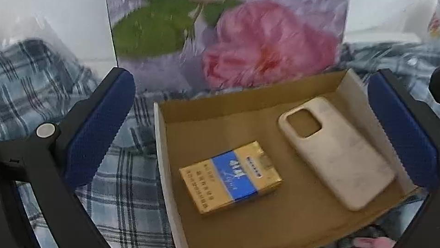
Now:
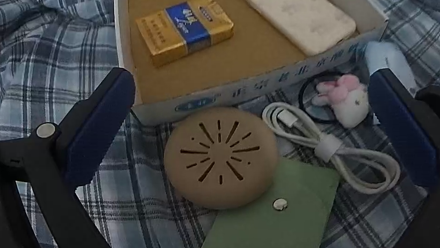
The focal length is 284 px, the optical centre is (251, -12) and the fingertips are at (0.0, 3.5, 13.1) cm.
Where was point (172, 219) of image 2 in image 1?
out of view
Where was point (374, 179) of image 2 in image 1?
out of view
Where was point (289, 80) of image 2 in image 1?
[330, 240]
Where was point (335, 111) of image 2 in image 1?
out of view
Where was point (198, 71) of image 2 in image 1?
[243, 228]
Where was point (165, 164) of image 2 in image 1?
out of view
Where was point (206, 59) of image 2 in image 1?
[251, 213]
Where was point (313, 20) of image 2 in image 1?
[357, 174]
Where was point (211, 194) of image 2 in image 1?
out of view
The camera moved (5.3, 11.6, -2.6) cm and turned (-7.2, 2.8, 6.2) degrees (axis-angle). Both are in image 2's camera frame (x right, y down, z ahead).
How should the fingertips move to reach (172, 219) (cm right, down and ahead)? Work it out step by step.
Match in image 1: out of view, so can't triangulate
Depth ≈ 13.7 cm
Right of the camera ≈ -5.3 cm
Down from the camera ≈ 15.3 cm
Offset = (right, down, depth) - fingertips = (-5.3, 15.3, 13.7) - (0.0, 3.5, 13.1) = (-5.3, 11.8, 0.6) cm
Between the fingers? no
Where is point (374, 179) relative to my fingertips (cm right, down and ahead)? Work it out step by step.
Match in image 1: out of view, so can't triangulate
Depth ≈ 15.9 cm
Right of the camera ≈ 9.0 cm
Down from the camera ≈ 13.9 cm
Offset = (right, down, depth) - fingertips = (9.0, 13.9, 15.9) - (0.0, 3.5, 13.1) = (9.0, 10.4, 2.8) cm
Between the fingers? no
